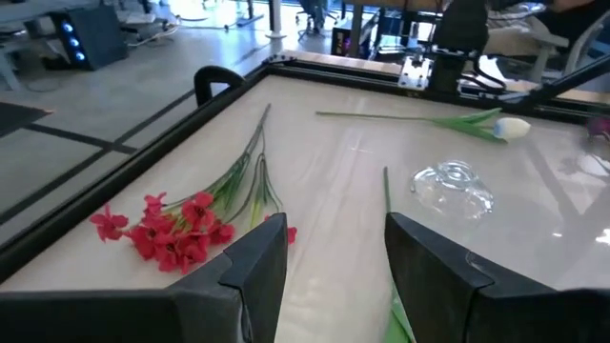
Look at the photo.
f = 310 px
The depth at the surface at (295, 291) is two hundred eighty millimetres.
The depth at the surface at (330, 292) is two hundred eighty-one millimetres.
The depth at the surface at (454, 307) is sixty-five millimetres.
The depth at the surface at (427, 268) is seventy-five millimetres.
